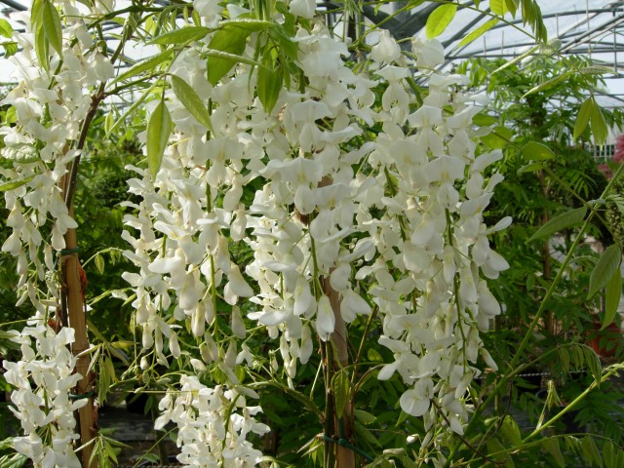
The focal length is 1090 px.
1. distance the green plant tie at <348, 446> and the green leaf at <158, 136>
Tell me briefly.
~31.2 cm
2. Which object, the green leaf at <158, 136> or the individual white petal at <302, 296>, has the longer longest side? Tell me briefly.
The bigger one is the green leaf.
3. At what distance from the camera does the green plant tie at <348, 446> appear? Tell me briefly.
The green plant tie at <348, 446> sits about 81.6 cm away.
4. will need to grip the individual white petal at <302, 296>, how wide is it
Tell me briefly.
roughly 1.1 cm
